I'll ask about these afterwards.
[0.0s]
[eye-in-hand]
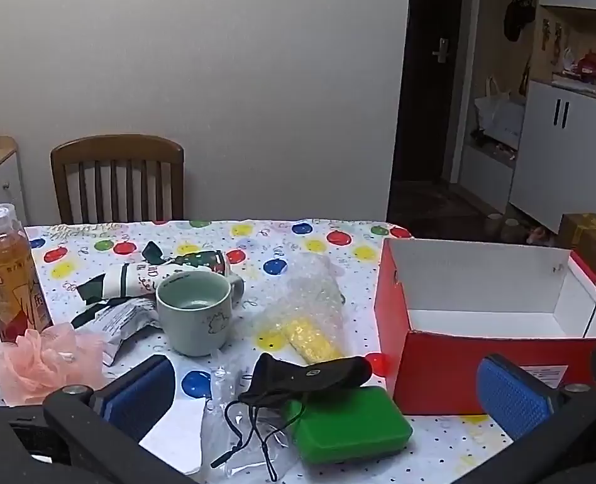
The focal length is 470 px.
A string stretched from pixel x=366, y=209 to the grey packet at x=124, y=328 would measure 128.0 cm.
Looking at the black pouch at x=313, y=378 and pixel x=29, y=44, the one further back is pixel x=29, y=44.
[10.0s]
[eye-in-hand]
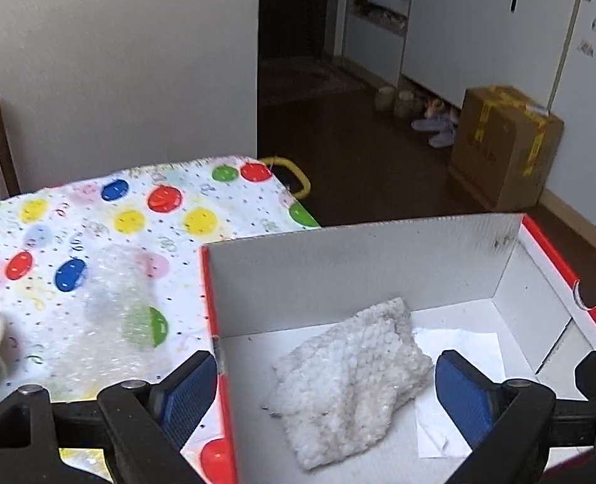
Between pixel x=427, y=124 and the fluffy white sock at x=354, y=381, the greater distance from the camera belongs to pixel x=427, y=124.
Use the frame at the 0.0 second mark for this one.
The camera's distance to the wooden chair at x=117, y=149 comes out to 137.6 cm.
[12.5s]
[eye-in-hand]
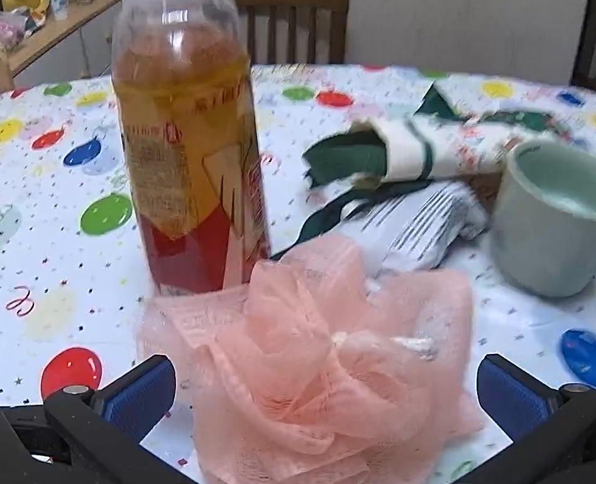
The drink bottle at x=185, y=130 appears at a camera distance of 19.2 cm.
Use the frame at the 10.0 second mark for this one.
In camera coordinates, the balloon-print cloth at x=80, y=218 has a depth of 51.6 cm.
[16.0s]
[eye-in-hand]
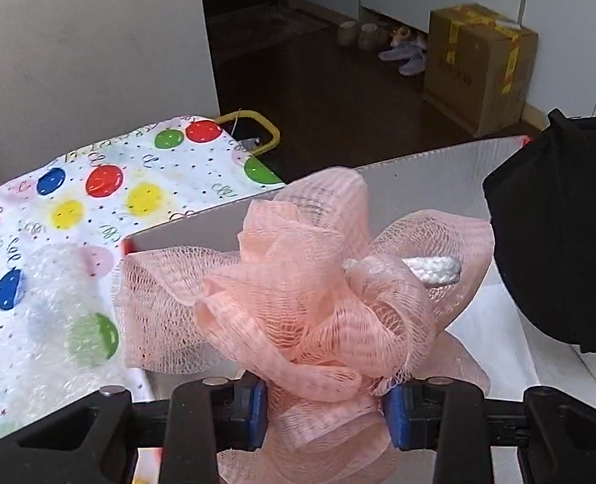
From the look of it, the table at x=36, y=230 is 42.2 cm from the camera.
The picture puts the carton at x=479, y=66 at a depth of 153.8 cm.
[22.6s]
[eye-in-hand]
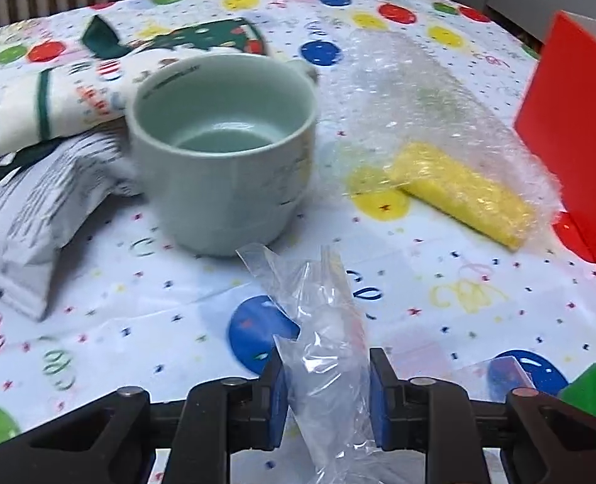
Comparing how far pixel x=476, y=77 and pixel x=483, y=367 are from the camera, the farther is pixel x=476, y=77.
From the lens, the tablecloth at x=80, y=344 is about 19.7 cm away.
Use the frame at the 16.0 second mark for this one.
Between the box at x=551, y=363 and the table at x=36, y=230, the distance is 47.1 cm.
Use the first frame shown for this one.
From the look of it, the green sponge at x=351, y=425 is 39.3 cm from the camera.
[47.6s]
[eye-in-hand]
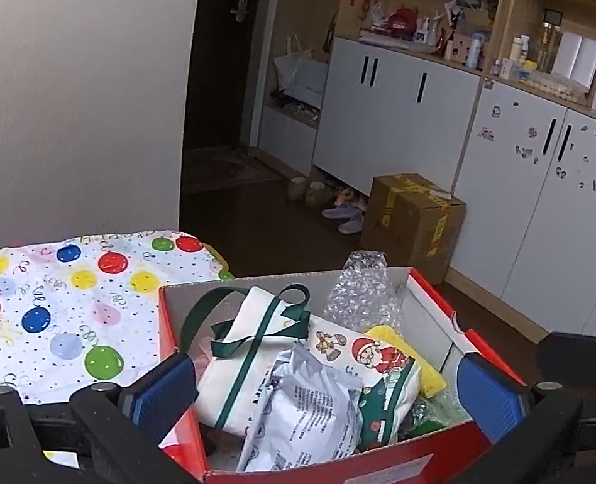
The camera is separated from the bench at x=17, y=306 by 50.8 cm.
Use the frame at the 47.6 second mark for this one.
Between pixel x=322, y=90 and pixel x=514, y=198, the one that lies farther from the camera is pixel x=322, y=90.
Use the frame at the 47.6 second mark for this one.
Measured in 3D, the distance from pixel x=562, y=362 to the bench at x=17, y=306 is 57.3 cm.
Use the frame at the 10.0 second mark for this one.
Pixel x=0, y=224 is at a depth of 50.8 cm.
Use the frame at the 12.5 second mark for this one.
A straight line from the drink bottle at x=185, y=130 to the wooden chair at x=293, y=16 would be 102.6 cm long.
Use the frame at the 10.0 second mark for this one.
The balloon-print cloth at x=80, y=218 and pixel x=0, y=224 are 11.9 cm apart.
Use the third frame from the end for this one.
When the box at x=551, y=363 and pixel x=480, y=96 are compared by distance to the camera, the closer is the box at x=551, y=363.
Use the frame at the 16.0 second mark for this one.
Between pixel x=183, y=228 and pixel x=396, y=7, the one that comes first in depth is pixel x=183, y=228.
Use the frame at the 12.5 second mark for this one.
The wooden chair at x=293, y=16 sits 107.9 cm from the camera.
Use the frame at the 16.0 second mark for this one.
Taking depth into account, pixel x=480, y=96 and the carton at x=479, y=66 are 11.8 cm apart.
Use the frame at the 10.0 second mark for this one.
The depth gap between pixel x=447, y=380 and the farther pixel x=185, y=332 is 28.2 cm.
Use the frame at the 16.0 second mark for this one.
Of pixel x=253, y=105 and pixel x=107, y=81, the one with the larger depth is pixel x=253, y=105.
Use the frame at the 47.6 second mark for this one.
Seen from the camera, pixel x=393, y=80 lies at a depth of 221.4 cm.
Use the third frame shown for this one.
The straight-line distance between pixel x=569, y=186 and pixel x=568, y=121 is 24.6 cm.
